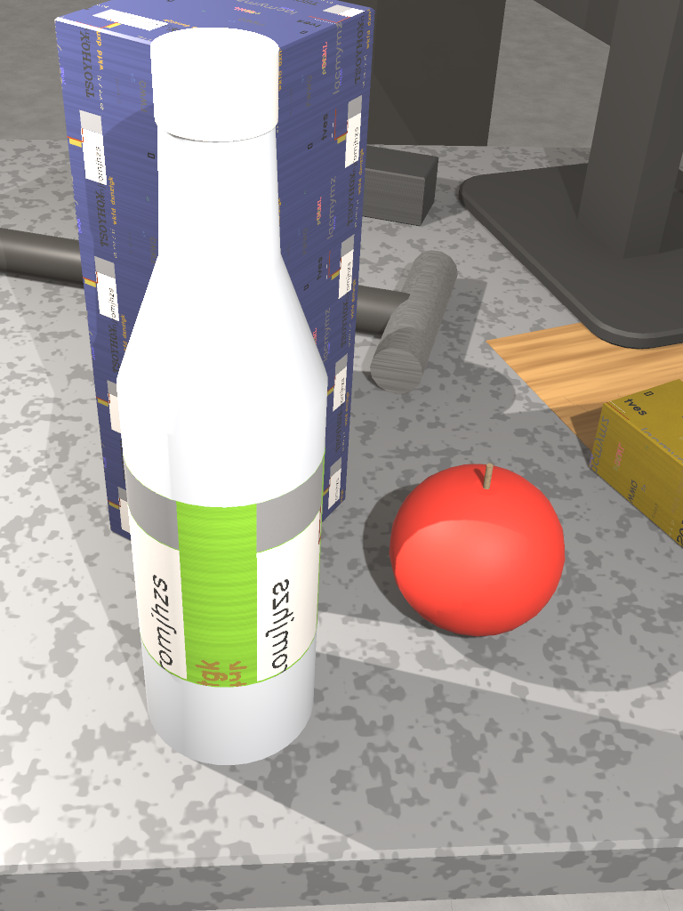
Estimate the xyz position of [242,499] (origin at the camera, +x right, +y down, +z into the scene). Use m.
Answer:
(-0.027, 0.012, 0.305)

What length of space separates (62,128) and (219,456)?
2.58 metres

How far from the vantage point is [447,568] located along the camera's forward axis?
39.2 cm

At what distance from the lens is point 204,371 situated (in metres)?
0.29

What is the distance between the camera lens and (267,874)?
35.3 cm

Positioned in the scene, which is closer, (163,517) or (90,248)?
(163,517)

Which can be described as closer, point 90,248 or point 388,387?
point 90,248

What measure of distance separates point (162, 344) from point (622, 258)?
444mm

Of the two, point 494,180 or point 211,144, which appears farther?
point 494,180

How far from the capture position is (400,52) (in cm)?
163.6

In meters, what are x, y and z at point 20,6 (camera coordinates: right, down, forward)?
(-1.000, -1.399, 3.435)

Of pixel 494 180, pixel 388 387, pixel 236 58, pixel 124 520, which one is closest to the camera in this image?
pixel 236 58

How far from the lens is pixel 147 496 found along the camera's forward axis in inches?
12.33

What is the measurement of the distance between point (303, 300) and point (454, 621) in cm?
12.9

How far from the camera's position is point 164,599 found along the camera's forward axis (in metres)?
0.33

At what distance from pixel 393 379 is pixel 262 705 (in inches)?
9.18

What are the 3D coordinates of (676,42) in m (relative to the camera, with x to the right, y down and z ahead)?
(0.179, -0.221, 0.589)

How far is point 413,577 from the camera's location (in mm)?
402

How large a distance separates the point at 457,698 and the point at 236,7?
25.0 centimetres

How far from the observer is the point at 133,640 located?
1.373 feet

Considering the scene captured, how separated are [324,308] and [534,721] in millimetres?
168

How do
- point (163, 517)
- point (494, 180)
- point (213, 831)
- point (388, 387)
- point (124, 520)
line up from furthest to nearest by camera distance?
point (494, 180)
point (388, 387)
point (124, 520)
point (213, 831)
point (163, 517)

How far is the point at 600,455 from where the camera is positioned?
0.51 meters
